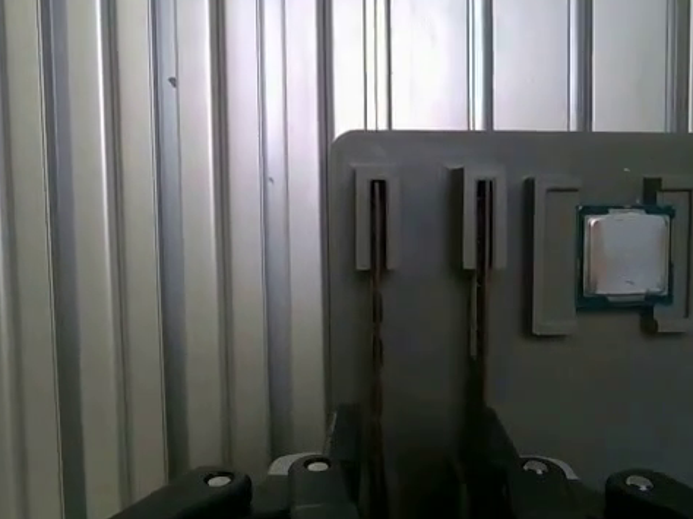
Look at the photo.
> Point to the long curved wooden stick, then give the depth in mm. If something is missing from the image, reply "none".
none
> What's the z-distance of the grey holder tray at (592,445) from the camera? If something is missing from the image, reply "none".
219 millimeters.
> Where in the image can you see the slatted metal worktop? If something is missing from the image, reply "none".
(79,253)
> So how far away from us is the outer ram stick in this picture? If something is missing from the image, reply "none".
211 millimeters.
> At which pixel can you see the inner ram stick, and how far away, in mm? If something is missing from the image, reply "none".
(480,284), 204 millimeters
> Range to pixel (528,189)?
207 millimeters.
